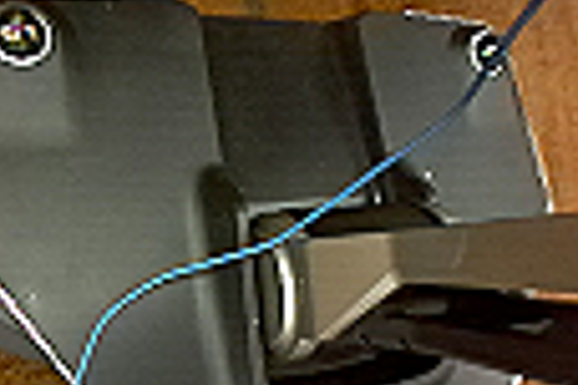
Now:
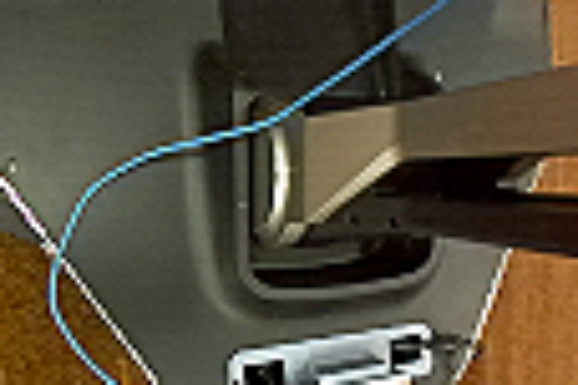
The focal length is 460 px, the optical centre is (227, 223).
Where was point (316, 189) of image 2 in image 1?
[324, 309]
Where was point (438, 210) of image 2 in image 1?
[447, 336]
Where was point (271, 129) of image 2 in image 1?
[274, 250]
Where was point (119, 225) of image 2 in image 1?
[134, 350]
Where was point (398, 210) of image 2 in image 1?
[406, 331]
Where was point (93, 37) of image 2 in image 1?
[104, 172]
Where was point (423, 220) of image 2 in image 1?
[432, 341]
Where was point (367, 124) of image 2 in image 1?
[365, 250]
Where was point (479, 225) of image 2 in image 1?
[488, 355]
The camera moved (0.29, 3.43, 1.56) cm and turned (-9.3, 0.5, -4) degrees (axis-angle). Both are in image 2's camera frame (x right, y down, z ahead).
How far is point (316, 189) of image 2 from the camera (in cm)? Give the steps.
Same point in image 1: (324, 309)
Lens distortion: small
With the camera's turn undone = (324, 309) rotated by (9.3, -0.5, 4) degrees = (315, 240)
Parallax in y = 240 - 189 = 51 px
Pixels from centre = 240 - 223 = 17 px
Depth = (focal length * move down - pixels from centre * move ahead) / parallax = (460 * 3.43 - 17 * 1.56) / 51 = (1577.8 - 26.52) / 51 = 1551.28 / 51 = 30.4 cm
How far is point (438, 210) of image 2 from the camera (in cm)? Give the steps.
Same point in image 1: (447, 336)
Lens distortion: small
With the camera's turn undone = (447, 336) rotated by (9.3, -0.5, 4) degrees = (430, 273)
Parallax in y = 273 - 210 = 63 px
Pixels from centre = 273 - 223 = 50 px
Depth = (focal length * move down - pixels from centre * move ahead) / parallax = (460 * 3.43 - 50 * 1.56) / 63 = (1577.8 - 78) / 63 = 1499.8 / 63 = 23.8 cm
